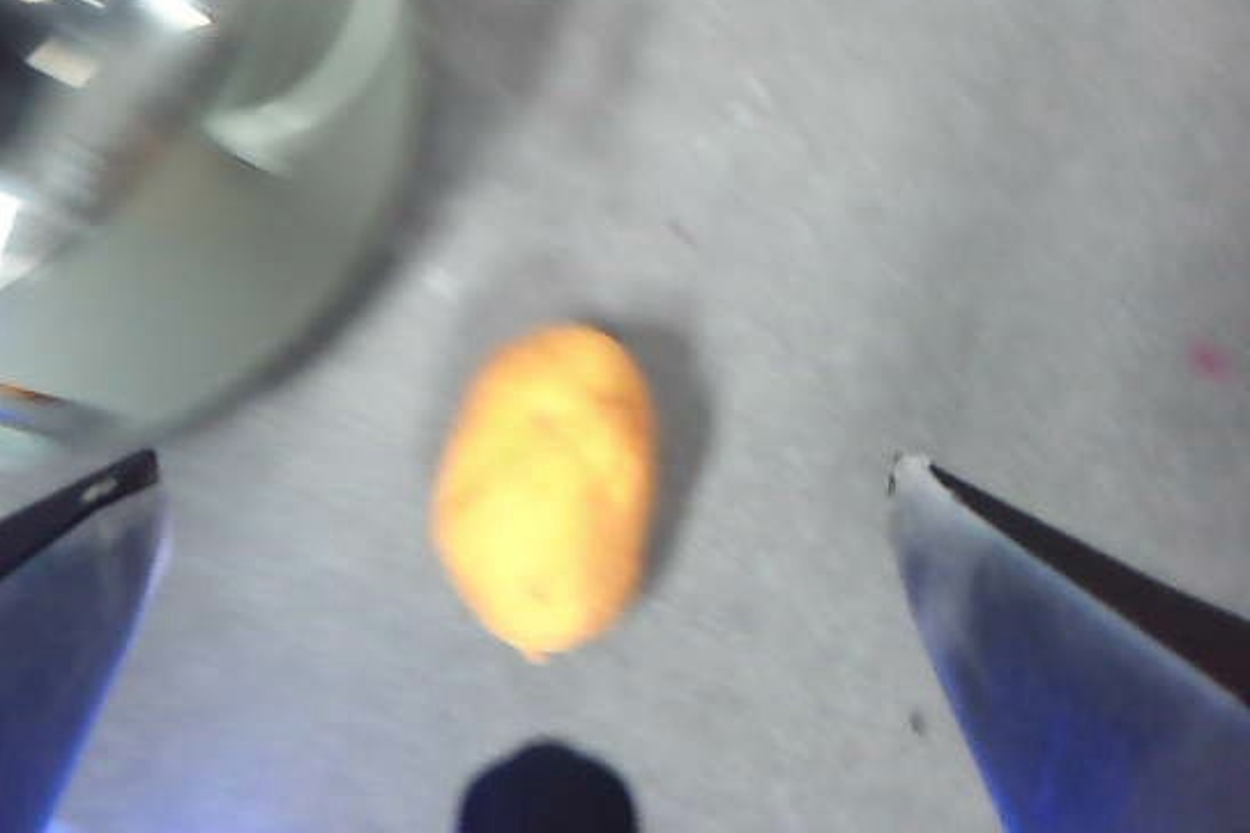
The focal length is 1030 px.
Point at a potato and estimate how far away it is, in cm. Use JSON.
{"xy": [549, 484], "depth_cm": 28.9}
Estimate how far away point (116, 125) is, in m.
0.264
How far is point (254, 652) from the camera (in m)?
0.103
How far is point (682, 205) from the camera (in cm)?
36.2
